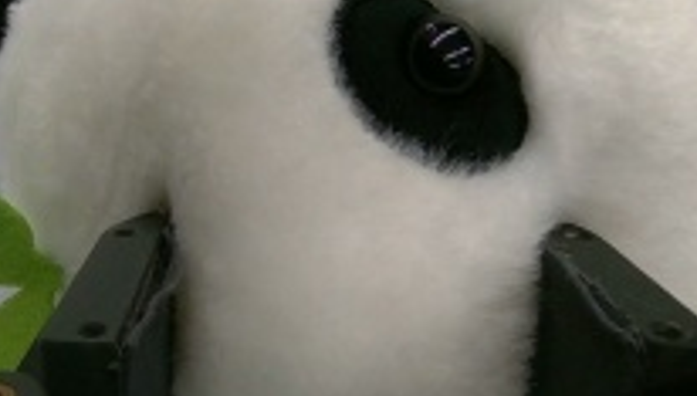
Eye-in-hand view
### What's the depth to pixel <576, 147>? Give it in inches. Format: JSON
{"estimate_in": 3.8}

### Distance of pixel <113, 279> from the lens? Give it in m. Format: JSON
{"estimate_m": 0.078}

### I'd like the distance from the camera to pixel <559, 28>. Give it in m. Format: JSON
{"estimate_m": 0.095}

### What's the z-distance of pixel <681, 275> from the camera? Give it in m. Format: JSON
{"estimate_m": 0.101}

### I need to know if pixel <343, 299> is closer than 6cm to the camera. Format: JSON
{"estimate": false}

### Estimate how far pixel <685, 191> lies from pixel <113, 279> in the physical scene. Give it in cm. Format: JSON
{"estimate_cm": 7.2}

